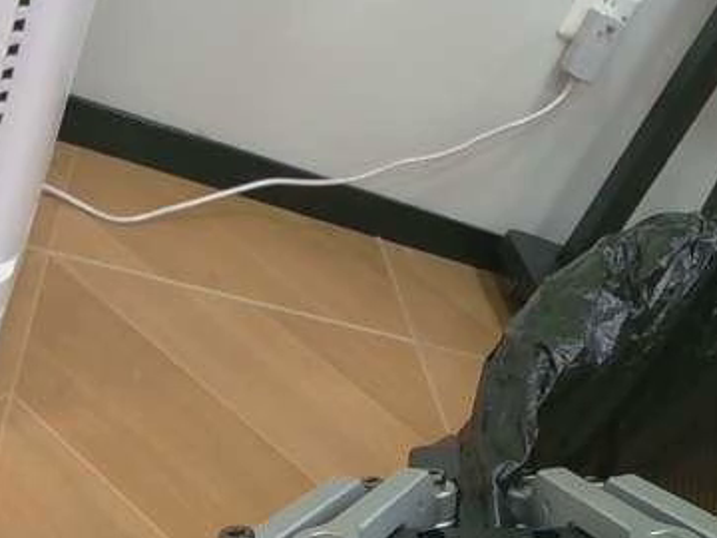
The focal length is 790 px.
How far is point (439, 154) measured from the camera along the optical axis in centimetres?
105.2

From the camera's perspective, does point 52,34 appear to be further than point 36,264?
No

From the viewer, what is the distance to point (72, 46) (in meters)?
0.465

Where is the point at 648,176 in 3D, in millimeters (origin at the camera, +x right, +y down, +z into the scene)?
(372, -119, 983)

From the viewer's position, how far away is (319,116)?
39.34 inches

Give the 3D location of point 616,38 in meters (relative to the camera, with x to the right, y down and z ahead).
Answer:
(0.324, -0.290, 0.966)

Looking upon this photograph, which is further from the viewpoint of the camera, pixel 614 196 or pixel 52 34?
pixel 614 196

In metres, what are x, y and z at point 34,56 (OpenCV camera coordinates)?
(-0.172, -0.113, 0.437)

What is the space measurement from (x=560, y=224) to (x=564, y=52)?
26.4 centimetres

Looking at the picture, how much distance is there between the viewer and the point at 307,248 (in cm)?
99.9

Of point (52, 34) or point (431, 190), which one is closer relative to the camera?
point (52, 34)

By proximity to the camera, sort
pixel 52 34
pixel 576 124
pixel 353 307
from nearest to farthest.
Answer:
pixel 52 34 → pixel 353 307 → pixel 576 124

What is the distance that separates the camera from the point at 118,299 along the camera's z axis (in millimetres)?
761

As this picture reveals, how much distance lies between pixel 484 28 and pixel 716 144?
0.416 m

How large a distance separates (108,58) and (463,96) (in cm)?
42.8

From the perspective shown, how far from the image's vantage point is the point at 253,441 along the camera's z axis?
26.74 inches

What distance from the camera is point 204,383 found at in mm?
714

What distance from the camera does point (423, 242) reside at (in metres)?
1.123

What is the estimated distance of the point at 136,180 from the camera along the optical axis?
0.957 metres

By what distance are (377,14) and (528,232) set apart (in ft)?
1.302

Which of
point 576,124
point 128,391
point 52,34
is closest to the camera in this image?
point 52,34

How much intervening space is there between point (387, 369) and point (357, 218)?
0.970ft

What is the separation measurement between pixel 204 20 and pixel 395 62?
23.0cm
